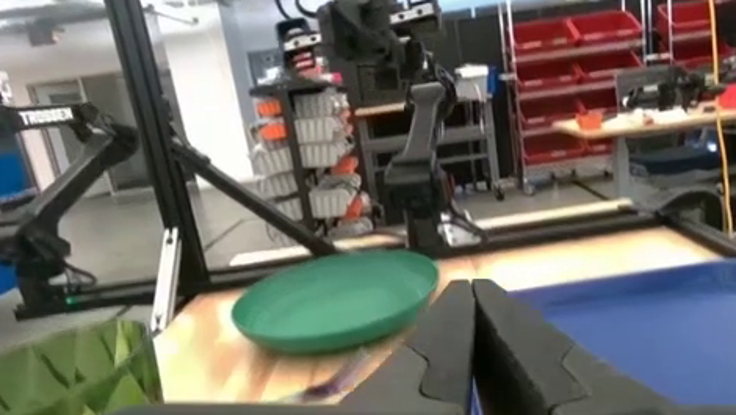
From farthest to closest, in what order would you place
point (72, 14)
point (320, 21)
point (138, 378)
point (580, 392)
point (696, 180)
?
point (72, 14) → point (696, 180) → point (320, 21) → point (138, 378) → point (580, 392)

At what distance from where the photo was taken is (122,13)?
2.278 ft

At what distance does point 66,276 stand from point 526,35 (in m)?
3.874

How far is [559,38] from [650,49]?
757 millimetres

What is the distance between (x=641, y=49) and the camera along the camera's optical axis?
3.803 metres

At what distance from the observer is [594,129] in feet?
7.757

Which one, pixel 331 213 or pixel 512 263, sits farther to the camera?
pixel 331 213

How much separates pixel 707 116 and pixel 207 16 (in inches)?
173.02

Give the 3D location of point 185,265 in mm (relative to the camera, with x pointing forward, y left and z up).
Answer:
(761, 260, -84)

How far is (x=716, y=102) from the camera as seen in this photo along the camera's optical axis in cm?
235.3

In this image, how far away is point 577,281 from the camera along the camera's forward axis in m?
0.534

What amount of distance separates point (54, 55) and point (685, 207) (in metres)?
5.511

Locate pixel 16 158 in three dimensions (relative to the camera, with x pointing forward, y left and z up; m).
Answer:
(3.830, 2.466, 0.341)

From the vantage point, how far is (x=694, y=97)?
2404 millimetres

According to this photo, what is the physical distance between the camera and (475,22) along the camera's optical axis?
4113 mm

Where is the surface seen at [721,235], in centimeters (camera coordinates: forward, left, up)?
(60.5, -45.3, -3.6)

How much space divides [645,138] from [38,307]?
123.08 inches

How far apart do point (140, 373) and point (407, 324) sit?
32.8cm

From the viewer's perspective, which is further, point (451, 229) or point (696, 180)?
point (696, 180)

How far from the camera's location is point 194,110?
512.6 cm

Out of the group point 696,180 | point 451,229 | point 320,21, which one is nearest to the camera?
point 320,21

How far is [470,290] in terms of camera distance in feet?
0.320

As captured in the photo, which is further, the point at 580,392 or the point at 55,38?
the point at 55,38
